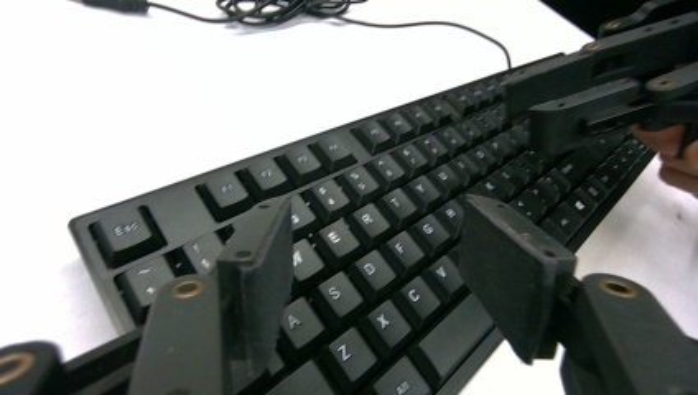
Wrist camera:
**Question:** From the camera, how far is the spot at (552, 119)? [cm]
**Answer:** 15 cm

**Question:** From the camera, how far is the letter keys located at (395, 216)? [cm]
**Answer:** 16 cm

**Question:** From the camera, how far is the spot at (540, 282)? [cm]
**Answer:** 7 cm

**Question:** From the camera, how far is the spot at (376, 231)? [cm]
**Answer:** 16 cm

